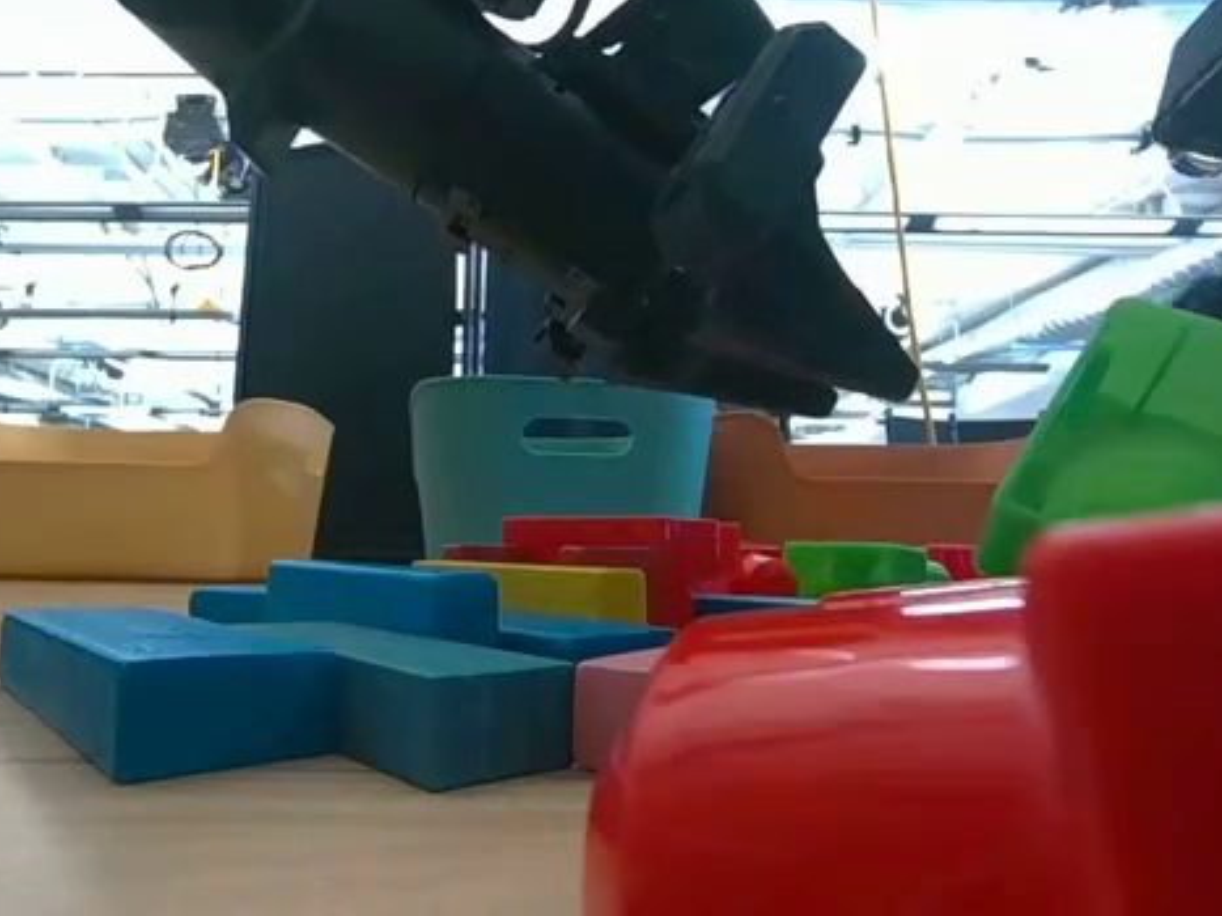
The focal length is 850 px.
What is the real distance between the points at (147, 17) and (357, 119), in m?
0.074
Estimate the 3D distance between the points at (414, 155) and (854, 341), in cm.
13.9
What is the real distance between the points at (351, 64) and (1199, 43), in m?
0.230
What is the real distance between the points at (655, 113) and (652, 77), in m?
0.011
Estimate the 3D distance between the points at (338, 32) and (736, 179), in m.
0.128
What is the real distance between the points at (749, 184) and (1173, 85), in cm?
15.1
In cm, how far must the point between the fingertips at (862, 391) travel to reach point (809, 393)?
2.1
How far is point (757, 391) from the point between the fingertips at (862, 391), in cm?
3.4
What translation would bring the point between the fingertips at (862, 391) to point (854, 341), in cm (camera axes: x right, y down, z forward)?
-1.5, -1.2, -3.1
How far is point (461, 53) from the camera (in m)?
0.242
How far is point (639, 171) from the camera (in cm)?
24.5
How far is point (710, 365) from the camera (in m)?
0.297
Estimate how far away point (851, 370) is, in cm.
24.8
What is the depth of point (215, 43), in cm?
26.9
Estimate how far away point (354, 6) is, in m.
0.239
